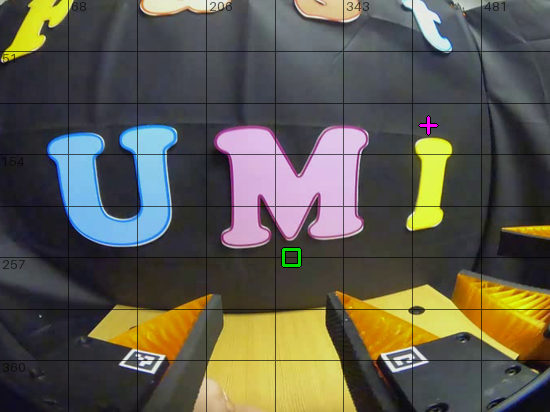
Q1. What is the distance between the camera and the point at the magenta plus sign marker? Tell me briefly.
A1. I'd estimate 602 millimeters.

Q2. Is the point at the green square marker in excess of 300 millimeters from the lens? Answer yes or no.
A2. Yes

